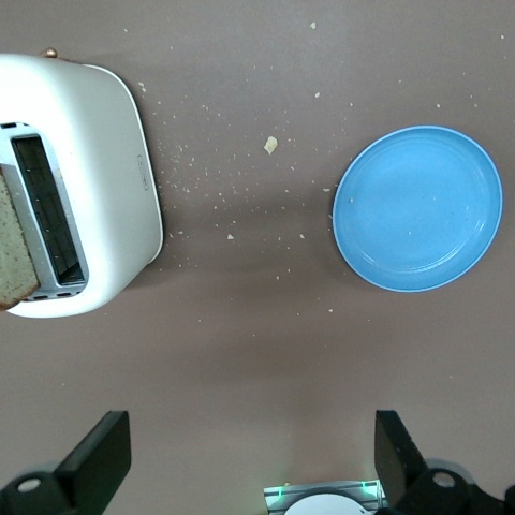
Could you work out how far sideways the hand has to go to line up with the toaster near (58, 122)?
Left: 16.4 centimeters.

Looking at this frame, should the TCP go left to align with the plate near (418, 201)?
No.

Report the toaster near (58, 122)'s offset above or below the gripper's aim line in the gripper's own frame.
Up: 15.7 centimeters.

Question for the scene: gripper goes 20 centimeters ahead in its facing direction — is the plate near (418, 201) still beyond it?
Yes.

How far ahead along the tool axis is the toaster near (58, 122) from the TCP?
Approx. 17.2 centimeters.

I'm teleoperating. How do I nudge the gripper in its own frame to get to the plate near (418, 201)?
Right: 17.6 centimeters, up: 10.6 centimeters, forward: 34.4 centimeters.

